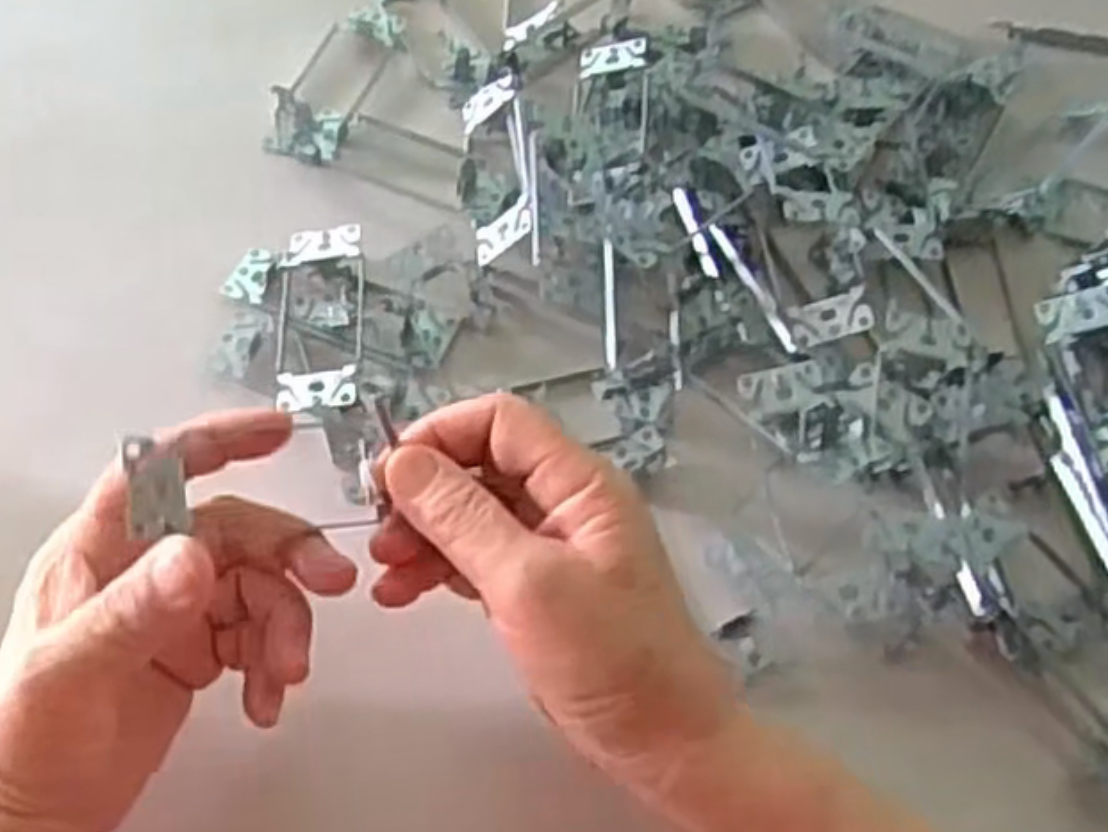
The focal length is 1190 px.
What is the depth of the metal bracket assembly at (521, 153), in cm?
55.7
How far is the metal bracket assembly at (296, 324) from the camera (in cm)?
52.4
